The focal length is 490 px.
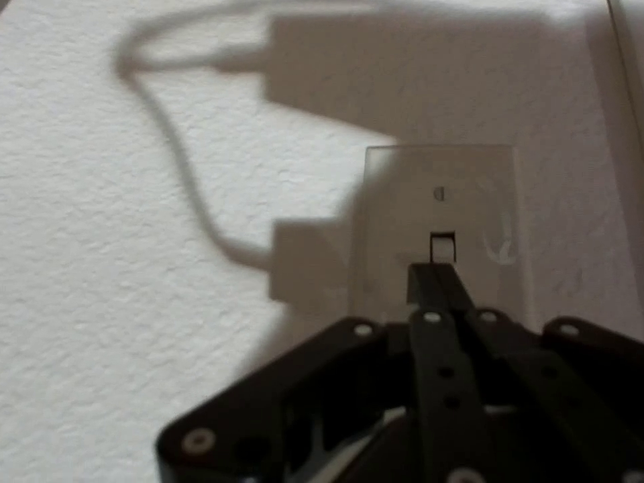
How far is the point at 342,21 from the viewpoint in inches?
10.61

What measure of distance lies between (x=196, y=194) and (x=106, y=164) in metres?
0.05

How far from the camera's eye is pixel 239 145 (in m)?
0.24

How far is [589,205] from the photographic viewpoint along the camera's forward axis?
0.20 metres

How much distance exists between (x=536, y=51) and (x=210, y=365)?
0.21 m

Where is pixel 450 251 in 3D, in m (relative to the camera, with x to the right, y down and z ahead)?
(0.053, 0.004, 0.199)

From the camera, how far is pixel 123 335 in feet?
0.69

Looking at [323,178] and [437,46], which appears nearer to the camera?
[323,178]

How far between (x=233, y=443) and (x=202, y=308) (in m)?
0.13

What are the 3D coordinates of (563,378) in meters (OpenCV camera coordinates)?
(0.047, 0.027, 0.094)

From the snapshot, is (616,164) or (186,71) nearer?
(616,164)

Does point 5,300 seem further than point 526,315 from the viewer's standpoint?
Yes

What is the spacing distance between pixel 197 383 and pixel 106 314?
0.175ft

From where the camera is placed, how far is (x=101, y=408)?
197 millimetres

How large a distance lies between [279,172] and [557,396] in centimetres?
16.9

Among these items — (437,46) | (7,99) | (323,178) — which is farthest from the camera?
(7,99)

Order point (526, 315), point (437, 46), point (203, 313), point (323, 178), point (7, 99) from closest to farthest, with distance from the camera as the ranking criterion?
point (526, 315)
point (203, 313)
point (323, 178)
point (437, 46)
point (7, 99)

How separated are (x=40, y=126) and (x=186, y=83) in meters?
0.08

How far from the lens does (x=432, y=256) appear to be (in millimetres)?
199

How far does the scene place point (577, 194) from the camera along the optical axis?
0.674ft

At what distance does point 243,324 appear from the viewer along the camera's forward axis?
20.3cm

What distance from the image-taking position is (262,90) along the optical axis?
257mm

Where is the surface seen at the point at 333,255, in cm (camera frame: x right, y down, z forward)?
(0.5, 0.6, 21.0)
